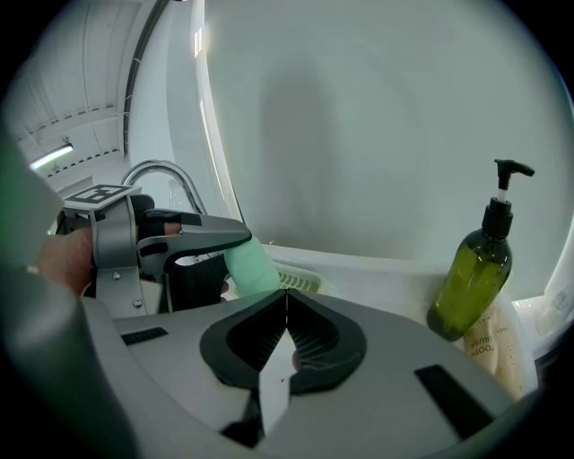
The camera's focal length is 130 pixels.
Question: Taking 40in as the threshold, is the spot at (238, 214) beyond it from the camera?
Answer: nope

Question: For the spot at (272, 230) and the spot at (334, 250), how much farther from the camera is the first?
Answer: 4.6in

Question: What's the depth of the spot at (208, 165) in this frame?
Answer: 19.1in

